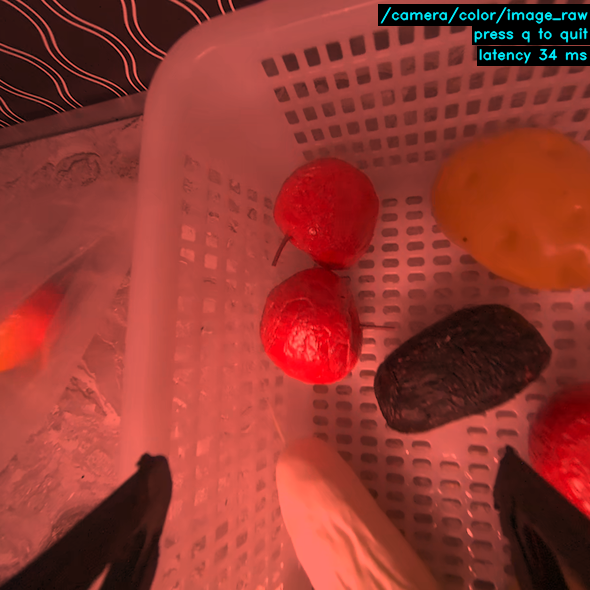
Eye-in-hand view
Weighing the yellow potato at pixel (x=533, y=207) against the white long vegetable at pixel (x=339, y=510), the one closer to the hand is the white long vegetable.
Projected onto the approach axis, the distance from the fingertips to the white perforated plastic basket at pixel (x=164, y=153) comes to 9.7 centimetres.
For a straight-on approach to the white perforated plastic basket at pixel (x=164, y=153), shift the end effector 7.4 centimetres to the left and 7.0 centimetres up.
